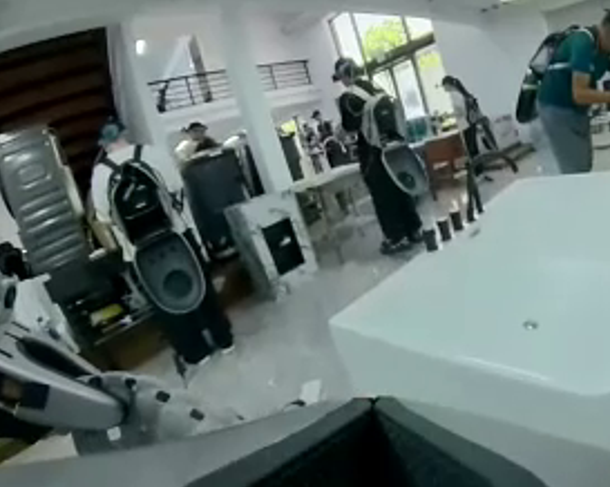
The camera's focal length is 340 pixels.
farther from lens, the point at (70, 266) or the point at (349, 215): the point at (349, 215)
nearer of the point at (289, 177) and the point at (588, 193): the point at (588, 193)
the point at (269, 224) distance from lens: 2.75 m
